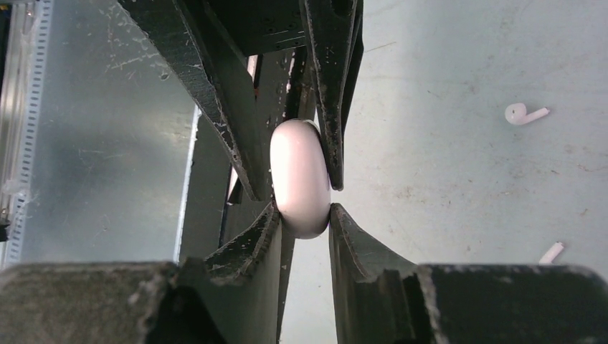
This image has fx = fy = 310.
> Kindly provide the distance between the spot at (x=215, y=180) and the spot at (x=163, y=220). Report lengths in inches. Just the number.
4.0
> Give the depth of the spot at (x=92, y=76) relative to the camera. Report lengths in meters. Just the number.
0.469
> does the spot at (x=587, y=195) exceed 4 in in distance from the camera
Yes.
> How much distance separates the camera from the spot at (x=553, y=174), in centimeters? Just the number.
25.2
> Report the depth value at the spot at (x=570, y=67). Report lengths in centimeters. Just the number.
25.0
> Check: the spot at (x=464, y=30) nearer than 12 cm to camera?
No.
